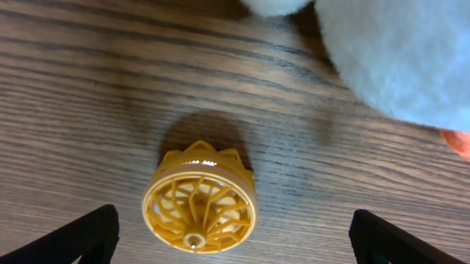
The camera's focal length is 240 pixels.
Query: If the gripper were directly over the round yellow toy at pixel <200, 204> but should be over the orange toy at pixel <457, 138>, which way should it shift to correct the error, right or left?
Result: right
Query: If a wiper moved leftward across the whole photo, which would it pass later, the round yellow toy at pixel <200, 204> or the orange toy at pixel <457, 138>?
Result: the round yellow toy
